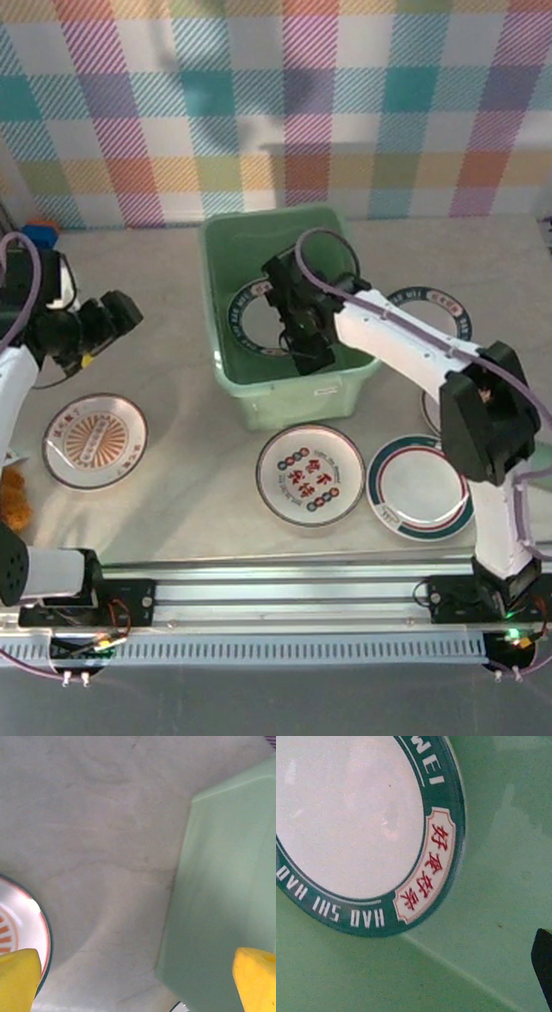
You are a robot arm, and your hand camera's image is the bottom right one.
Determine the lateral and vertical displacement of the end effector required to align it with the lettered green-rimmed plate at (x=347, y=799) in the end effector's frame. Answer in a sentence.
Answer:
You point straight at the lettered green-rimmed plate at (x=347, y=799) after moving 26 millimetres to the left and 11 millimetres up.
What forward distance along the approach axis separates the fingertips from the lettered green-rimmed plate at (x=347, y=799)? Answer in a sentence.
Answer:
In the pointing direction, the distance still to close between the jaws and the lettered green-rimmed plate at (x=347, y=799) is 112 millimetres.
